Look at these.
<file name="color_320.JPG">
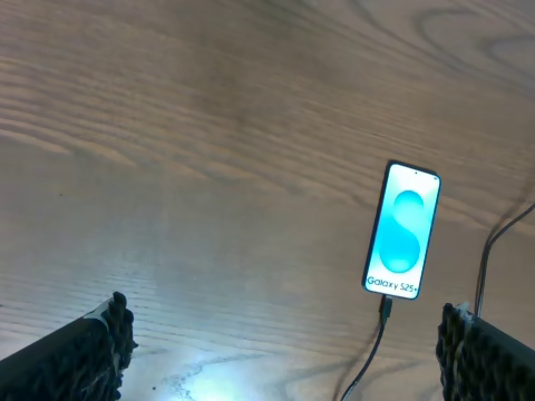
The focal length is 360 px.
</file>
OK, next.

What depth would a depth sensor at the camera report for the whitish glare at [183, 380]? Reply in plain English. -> Looks like 38.2 cm.
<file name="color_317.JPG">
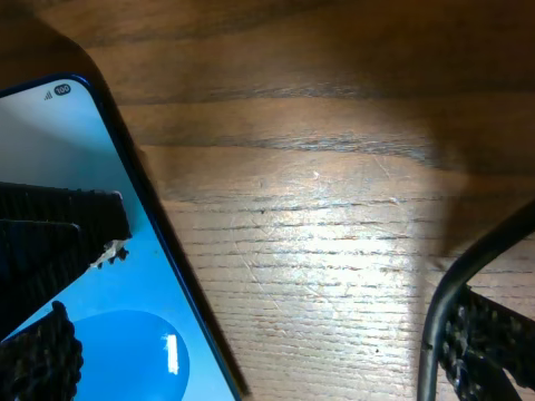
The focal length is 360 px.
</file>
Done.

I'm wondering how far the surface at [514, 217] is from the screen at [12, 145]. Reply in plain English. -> Somewhere around 14.8 cm.
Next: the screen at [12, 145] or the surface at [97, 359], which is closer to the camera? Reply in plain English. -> The screen at [12, 145] is the nearer one.
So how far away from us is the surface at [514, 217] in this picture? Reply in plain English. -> About 9.8 cm.
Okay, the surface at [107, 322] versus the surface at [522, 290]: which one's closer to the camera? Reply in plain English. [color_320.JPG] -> I'd say the surface at [107, 322].
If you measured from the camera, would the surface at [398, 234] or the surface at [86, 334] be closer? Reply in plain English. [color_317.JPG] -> The surface at [398, 234] is nearer the lens.
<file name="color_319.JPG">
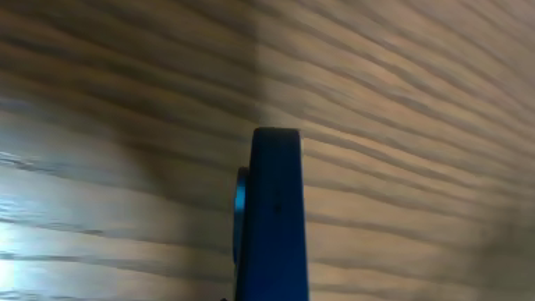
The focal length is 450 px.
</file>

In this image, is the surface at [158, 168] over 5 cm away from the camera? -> yes
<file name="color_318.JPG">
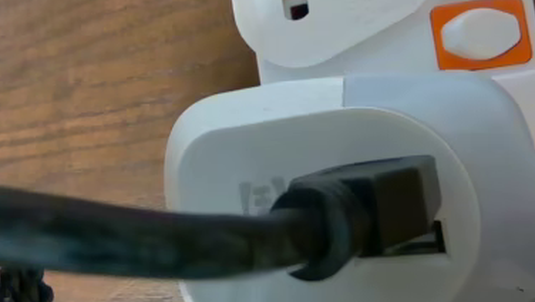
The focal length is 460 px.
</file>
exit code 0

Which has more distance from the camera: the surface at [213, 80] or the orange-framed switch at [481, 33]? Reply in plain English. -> The surface at [213, 80].
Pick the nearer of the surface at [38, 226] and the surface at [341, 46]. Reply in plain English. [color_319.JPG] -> The surface at [38, 226] is closest.
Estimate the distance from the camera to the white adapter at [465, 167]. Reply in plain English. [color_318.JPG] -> About 7.1 cm.
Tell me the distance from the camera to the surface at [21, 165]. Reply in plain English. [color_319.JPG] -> Roughly 9.1 cm.
